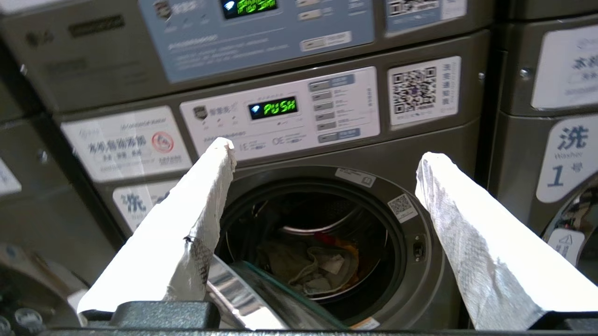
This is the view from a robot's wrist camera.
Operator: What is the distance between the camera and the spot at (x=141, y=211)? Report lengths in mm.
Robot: That's 527 millimeters.
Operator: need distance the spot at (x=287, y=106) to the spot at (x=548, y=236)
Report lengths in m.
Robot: roughly 0.526 meters
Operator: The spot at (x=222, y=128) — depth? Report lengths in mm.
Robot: Close to 450 millimeters.
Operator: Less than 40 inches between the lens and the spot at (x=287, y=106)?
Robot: yes
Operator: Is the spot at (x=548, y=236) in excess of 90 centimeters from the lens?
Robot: no
